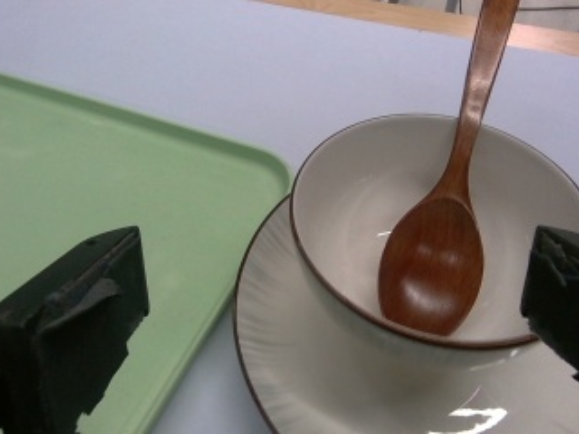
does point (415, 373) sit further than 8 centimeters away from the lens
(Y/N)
Y.

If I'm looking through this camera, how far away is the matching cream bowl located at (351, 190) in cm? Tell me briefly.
The distance from the camera to the matching cream bowl located at (351, 190) is 20.1 centimeters.

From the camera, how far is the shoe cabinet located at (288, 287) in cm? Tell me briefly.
The camera can't see the shoe cabinet from here.

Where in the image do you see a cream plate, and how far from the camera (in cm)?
(315, 380), 17.5 centimeters

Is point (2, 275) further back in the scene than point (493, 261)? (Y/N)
Y.

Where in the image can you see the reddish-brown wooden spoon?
(442, 245)

